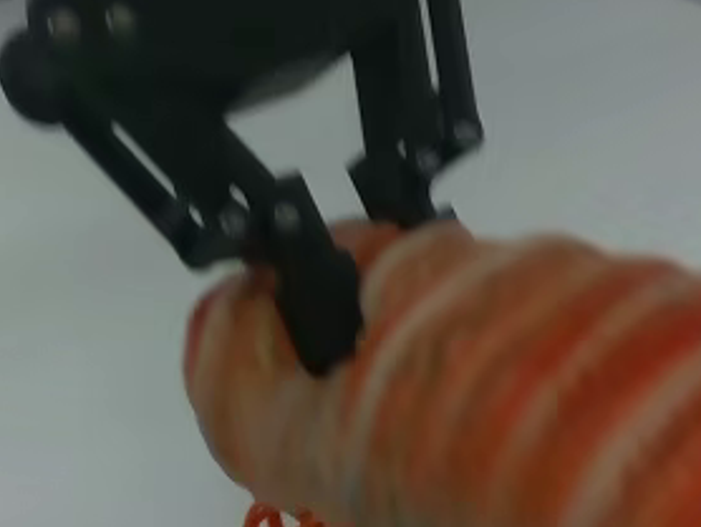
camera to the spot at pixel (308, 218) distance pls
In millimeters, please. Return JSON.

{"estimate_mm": 252}

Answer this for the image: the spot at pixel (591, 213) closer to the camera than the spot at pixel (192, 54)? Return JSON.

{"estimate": false}

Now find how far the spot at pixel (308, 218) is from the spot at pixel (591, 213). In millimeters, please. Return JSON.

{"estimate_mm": 326}

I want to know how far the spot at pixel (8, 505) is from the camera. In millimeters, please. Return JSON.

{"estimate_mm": 417}

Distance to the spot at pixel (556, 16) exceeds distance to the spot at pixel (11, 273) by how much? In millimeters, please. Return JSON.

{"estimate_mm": 223}

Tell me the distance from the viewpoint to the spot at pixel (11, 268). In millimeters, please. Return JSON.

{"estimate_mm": 557}

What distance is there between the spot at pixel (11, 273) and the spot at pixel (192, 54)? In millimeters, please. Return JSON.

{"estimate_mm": 330}

